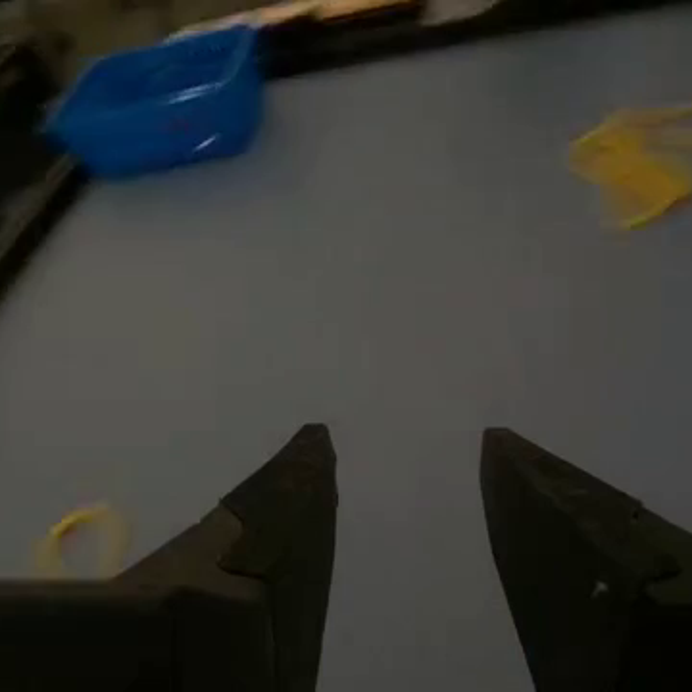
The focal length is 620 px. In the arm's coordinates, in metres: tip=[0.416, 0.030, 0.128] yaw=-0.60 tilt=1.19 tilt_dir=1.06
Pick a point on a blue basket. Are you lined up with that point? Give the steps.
Blue basket: pixel (158, 112)
Going straight down, the gripper lands: below the image
Gap right in the image ≈ -0.165 m
Gap up in the image ≈ 0.367 m
Image right, in the arm's axes = (cos(yaw), sin(yaw)) = (cos(-0.60), sin(-0.60)) = (0.825, -0.565)
Image up, in the arm's axes = (-sin(yaw), cos(yaw)) = (0.565, 0.825)
Move = gap right * image right + gap up * image up = -0.165 * (0.825, -0.565) + 0.367 * (0.565, 0.825) = (0.071, 0.396) m
Target = tip + move = (0.416, 0.030) + (0.071, 0.396) = (0.487, 0.426) m
Length of the move = sqrt(0.071^2 + 0.396^2) = 0.402 m
Lined up (within 0.02 m)? 0.402 >= 0.02, so no
